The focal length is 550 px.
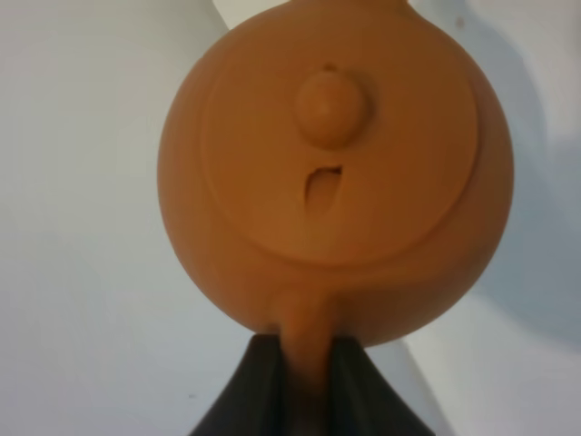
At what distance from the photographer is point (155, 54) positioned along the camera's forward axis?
1.177 ft

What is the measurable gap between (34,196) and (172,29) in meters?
0.140

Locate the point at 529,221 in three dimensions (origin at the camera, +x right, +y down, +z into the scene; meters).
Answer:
(0.095, 0.002, 0.221)

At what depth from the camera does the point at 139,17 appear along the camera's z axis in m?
0.361

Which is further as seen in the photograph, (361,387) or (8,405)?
(8,405)

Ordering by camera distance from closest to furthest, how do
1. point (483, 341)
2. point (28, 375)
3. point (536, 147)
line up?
point (536, 147) → point (483, 341) → point (28, 375)

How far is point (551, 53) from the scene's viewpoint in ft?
0.608

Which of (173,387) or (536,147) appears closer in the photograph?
(536,147)

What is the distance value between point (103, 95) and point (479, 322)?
25.2 cm

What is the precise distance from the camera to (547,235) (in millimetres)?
217

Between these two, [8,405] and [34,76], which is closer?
[8,405]

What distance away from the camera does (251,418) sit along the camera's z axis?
73 mm

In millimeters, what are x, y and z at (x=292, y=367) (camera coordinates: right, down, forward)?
(0, 27, 97)

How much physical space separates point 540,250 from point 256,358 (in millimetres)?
170

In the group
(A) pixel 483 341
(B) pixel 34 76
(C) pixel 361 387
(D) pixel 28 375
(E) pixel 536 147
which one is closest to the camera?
(C) pixel 361 387

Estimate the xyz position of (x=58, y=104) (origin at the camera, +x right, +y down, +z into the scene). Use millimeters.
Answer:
(-138, -67, 332)

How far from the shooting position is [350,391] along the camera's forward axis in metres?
0.080

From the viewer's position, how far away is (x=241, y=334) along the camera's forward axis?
1.086 feet

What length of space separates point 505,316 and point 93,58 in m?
0.278

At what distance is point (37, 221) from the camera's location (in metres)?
0.314

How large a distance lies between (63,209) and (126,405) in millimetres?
117

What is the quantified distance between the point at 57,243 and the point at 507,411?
25.7cm

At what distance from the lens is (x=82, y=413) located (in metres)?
0.306
